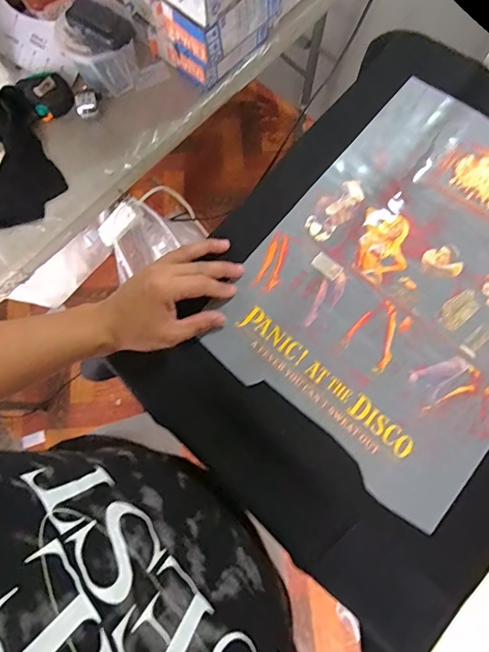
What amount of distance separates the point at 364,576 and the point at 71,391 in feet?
3.597

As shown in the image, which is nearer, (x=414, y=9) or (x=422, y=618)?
(x=422, y=618)

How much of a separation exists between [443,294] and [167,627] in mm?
383

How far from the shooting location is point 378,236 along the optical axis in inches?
19.01

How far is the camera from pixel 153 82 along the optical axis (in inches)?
26.78

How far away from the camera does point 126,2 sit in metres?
0.581

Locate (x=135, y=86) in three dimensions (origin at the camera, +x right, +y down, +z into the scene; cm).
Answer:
(-18.6, -41.3, 67.5)

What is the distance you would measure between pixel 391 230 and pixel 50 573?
431mm

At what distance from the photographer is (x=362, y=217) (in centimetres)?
48.7

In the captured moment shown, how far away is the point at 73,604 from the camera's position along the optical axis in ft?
0.711

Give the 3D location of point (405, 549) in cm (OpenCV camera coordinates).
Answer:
(14.2, 19.1, 43.1)

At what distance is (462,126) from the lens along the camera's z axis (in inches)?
19.70

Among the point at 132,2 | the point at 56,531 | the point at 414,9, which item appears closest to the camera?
the point at 56,531

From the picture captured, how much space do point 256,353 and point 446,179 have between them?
30.0 centimetres

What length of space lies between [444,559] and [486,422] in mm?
126

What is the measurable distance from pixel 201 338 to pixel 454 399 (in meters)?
0.258

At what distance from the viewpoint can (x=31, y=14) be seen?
630mm

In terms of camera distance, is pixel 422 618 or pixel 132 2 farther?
pixel 132 2

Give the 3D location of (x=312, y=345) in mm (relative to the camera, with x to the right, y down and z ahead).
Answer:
(69, 15, 461)

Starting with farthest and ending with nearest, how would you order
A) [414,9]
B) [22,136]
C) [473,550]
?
[414,9] > [22,136] > [473,550]

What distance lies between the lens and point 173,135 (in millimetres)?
673

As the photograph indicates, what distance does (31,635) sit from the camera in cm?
18.9

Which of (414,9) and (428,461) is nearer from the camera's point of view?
(428,461)
